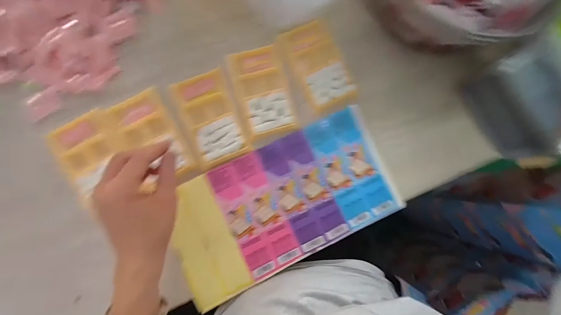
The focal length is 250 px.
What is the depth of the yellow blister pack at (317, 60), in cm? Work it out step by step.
Edge pixels: (297, 26), (337, 106)
Actual size ≈ 13.5 cm
Size in pixels = √((337 - 297)² + (106 - 26)²) = 89 px
Depth = focal length × actual size / size in pixels = 250 × 13.5 / 89 = 37.9 cm
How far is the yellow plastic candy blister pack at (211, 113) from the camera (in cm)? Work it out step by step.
Edge pixels: (194, 76), (228, 160)
Actual size ≈ 13.2 cm
Size in pixels = √((228 - 194)² + (160 - 76)²) = 91 px
Depth = focal length × actual size / size in pixels = 250 × 13.2 / 91 = 36.3 cm
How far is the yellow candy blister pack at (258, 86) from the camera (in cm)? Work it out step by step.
Edge pixels: (248, 50), (273, 135)
Actual size ≈ 13.2 cm
Size in pixels = √((273 - 248)² + (135 - 50)²) = 89 px
Depth = focal length × actual size / size in pixels = 250 × 13.2 / 89 = 37.1 cm
